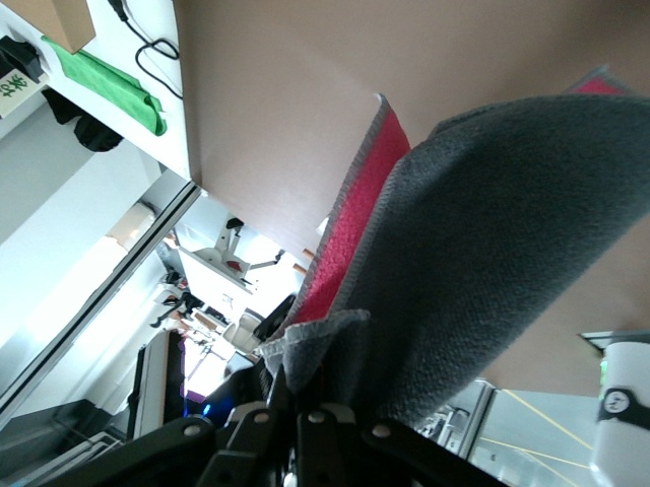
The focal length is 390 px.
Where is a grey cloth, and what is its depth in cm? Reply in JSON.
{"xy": [493, 215], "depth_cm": 15.2}
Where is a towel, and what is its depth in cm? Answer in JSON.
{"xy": [112, 83], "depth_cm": 91.8}
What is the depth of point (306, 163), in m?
0.79
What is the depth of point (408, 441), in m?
0.10
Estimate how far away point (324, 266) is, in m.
0.15
